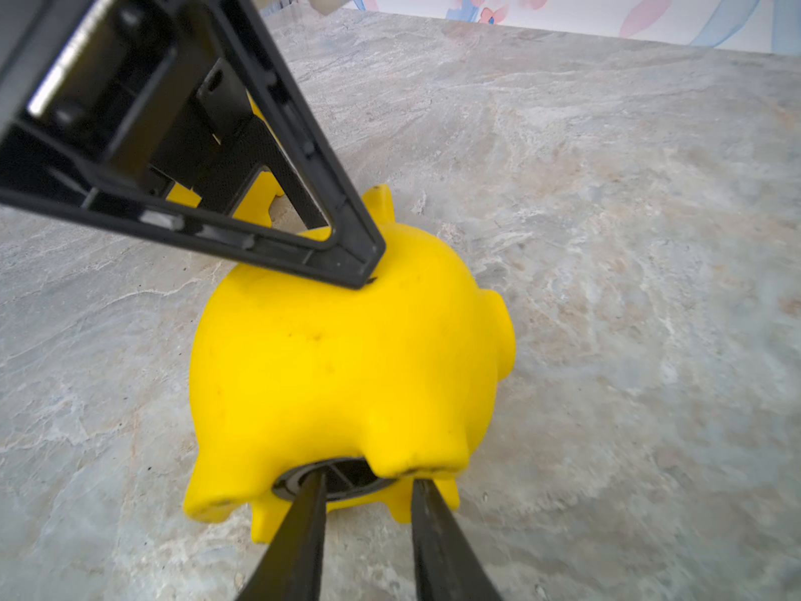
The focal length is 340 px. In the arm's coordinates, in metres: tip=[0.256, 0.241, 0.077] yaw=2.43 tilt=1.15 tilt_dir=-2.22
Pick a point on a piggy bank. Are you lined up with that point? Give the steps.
Piggy bank: at (344, 380)
Where the gripper would land if it went straight down: (374, 492)
Gap right in the picture ≈ -0.005 m
Gap up in the picture ≈ 0.020 m
Picture right, in the arm's axes = (cos(yaw), sin(yaw)) = (cos(2.43), sin(2.43)) = (-0.757, 0.653)
Picture up, in the arm's axes = (-sin(yaw), cos(yaw)) = (-0.653, -0.757)
Move = gap right · picture right + gap up · picture up = -0.005 · (-0.757, 0.653) + 0.020 · (-0.653, -0.757) = (-0.009, -0.018) m
New position = tip + move = (0.256, 0.241) + (-0.009, -0.018) = (0.247, 0.223) m
Length of the move = √((-0.009)² + (-0.018)²) = 0.02012 m
Lined up (within 0.02 m)? 0.02012 ≥ 0.02, so no
